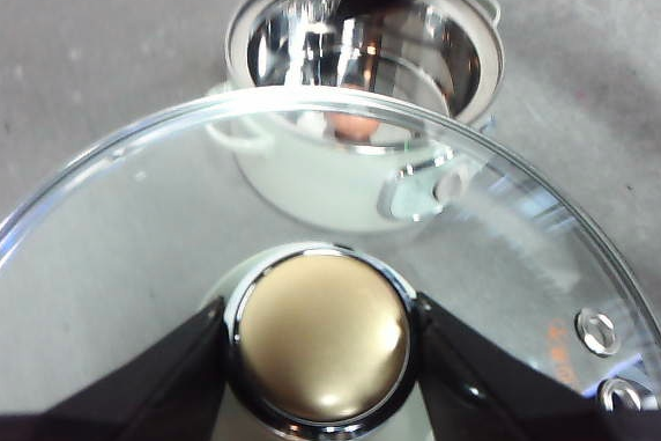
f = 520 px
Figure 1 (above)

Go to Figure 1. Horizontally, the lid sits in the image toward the left.
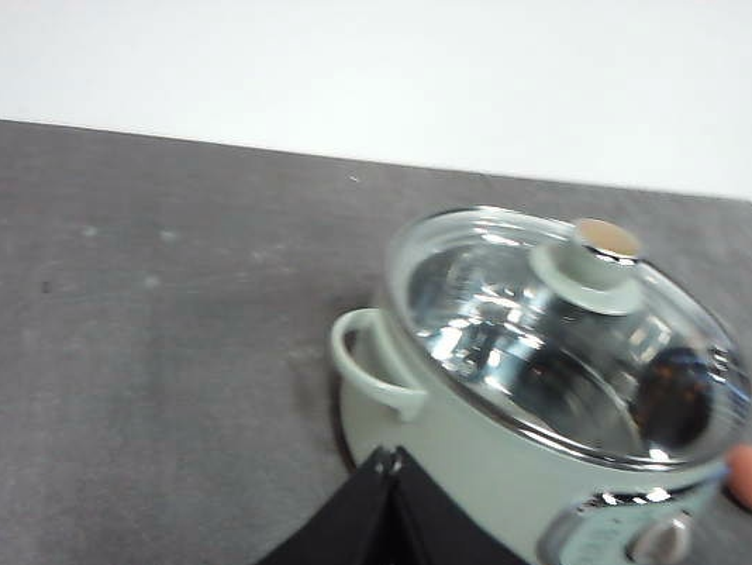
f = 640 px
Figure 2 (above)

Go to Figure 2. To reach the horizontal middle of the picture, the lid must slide left.
